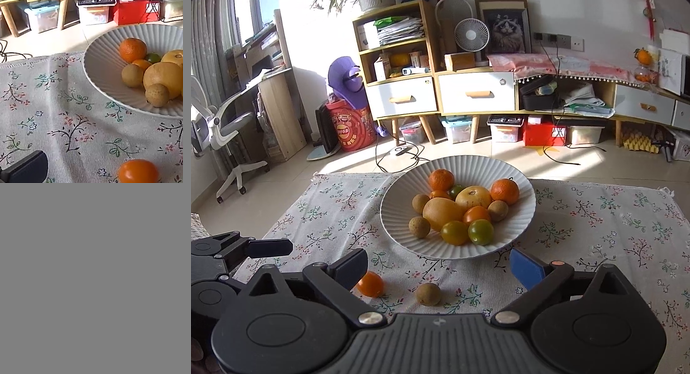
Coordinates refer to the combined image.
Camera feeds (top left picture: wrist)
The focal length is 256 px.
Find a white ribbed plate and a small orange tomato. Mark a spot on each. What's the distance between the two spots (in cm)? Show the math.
White ribbed plate: at (93, 71), depth ≈ 30.4 cm
Small orange tomato: at (138, 175), depth ≈ 21.1 cm
Difference across the image ≈ 11.0 cm
Depth difference = 30.4 − 21.1 = 9.3 cm
Straight-line distance = √(difference across the image² + depth difference²) = √(11.0² + 9.3²) = 14.4 cm
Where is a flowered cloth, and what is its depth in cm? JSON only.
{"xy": [0, 108], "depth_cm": 28.3}
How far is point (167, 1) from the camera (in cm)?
125.5
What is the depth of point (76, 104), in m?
0.30
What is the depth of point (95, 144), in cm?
25.4
